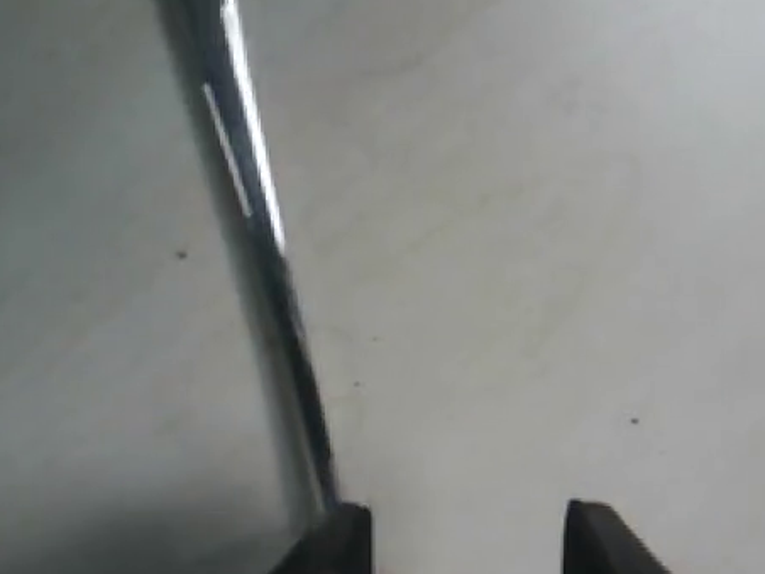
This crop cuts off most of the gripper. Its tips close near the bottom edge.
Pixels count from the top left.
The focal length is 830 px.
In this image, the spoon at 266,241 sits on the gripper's left.
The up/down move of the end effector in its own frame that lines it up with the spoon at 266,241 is 4.0 cm up.
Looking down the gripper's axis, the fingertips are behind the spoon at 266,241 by 3.1 cm.
